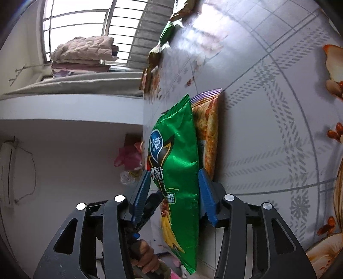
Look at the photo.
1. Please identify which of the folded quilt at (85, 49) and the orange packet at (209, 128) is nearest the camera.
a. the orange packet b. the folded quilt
a
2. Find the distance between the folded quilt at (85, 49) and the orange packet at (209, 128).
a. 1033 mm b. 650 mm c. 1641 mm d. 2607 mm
c
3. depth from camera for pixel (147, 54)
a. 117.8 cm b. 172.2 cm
b
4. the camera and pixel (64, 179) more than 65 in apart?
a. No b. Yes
a
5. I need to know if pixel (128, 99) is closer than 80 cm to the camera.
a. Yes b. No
b
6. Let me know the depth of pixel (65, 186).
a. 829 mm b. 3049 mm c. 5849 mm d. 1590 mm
a
